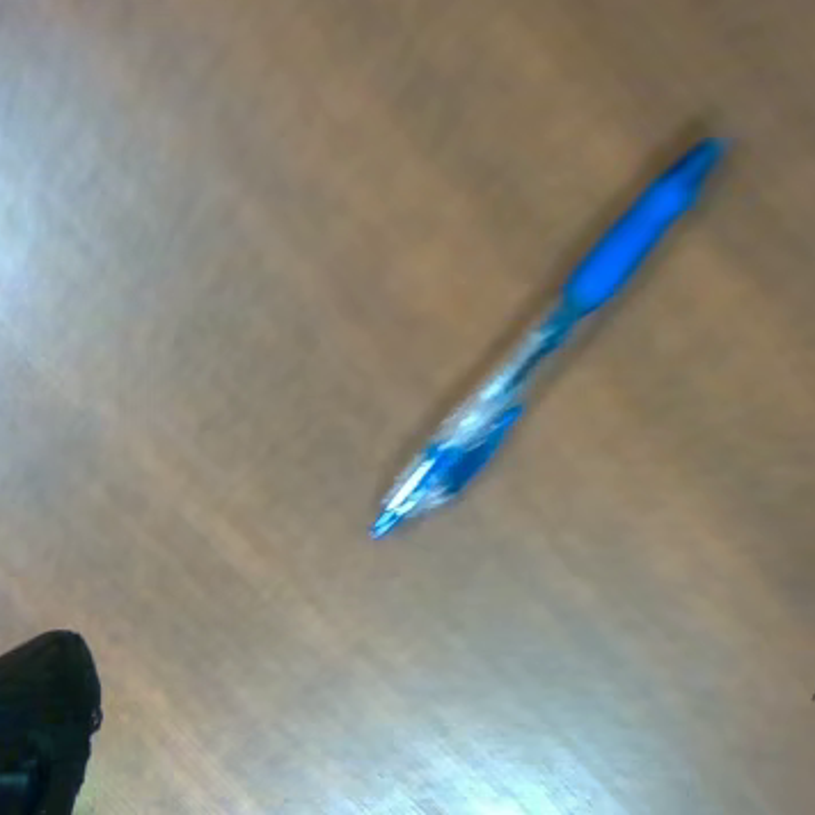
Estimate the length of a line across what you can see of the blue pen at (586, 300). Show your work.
Real span ≈ 14.7 cm
Endpoints: (385, 534), (722, 144)
Span in the image = √((722 − 385)² + (534 − 144)²) = 515 px
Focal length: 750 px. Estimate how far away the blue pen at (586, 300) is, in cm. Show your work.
Distance = focal length × real span ÷ span in the image = 750 × 14.7 ÷ 515 = 21.4 cm
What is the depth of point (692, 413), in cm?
21.8
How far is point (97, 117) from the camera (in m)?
0.21
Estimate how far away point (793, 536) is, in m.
0.22
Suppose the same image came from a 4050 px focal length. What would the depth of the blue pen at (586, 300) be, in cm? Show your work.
Distance = focal length × real span ÷ span in the image = 4050 × 14.7 ÷ 515 = 115.6 cm
